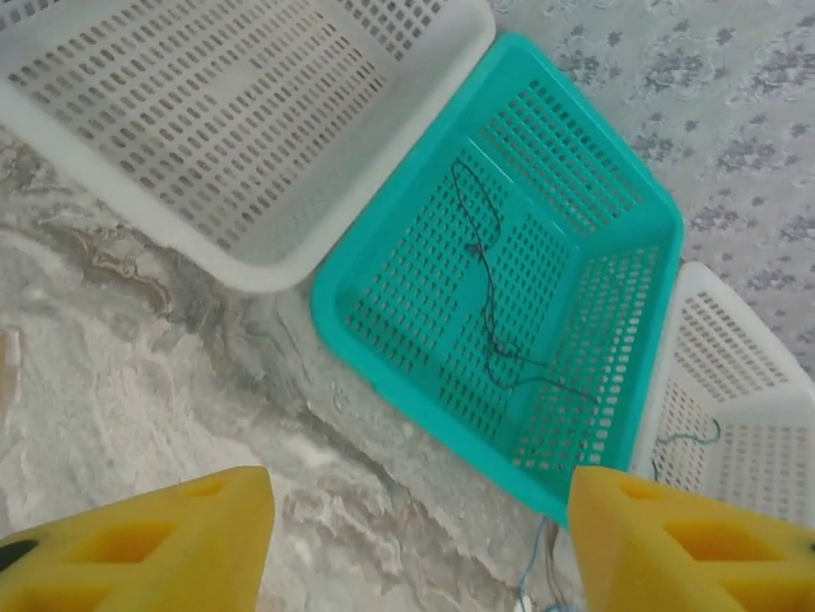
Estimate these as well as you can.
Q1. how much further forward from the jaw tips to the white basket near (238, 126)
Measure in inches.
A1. 13.5 inches.

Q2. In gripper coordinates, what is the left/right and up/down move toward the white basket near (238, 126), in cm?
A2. You'd move 14.3 centimetres left and 3.1 centimetres up.

